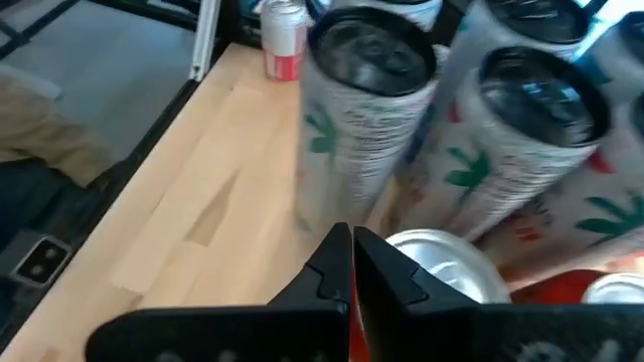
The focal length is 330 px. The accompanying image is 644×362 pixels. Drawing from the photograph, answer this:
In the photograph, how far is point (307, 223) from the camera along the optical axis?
22.1cm

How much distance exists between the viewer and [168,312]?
0.035 meters

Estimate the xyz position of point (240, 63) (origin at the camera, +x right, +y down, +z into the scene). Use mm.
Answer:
(-146, -196, 545)

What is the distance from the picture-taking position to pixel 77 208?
1.206 feet

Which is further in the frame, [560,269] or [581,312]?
[560,269]

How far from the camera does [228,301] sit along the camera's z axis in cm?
35.5

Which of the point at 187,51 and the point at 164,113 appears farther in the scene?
the point at 187,51

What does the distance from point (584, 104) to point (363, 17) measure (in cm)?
9.5

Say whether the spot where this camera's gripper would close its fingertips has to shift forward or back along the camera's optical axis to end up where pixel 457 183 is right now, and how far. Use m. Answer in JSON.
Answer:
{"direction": "forward", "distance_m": 0.041}

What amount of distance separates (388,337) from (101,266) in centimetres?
39.8

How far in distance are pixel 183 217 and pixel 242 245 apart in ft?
0.268

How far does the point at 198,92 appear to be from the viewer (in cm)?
50.4

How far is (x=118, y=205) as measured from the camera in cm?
39.7

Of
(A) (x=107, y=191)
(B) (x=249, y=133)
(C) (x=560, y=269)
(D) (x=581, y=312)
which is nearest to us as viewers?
(D) (x=581, y=312)

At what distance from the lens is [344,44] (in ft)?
0.420

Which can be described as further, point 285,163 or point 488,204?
point 285,163

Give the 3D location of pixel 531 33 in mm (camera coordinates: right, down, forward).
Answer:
(94, -68, 149)

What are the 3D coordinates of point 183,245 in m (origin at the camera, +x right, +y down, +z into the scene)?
(-0.169, 0.077, 0.380)

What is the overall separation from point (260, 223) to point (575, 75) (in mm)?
343

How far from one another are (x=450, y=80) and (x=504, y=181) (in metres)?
0.069

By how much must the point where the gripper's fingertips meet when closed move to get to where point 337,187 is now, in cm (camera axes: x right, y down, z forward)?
(-0.6, -1.5, 6.0)

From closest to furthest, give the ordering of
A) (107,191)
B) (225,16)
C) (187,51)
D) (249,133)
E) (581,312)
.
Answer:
(581,312) → (107,191) → (249,133) → (225,16) → (187,51)

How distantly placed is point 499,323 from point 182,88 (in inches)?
21.70

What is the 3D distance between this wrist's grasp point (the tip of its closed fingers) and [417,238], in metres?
0.029

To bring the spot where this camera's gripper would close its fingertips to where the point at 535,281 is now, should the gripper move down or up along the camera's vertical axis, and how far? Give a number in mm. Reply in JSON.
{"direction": "down", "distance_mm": 42}

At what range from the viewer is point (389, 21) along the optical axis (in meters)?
0.138

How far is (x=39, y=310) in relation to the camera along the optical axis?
1.082ft
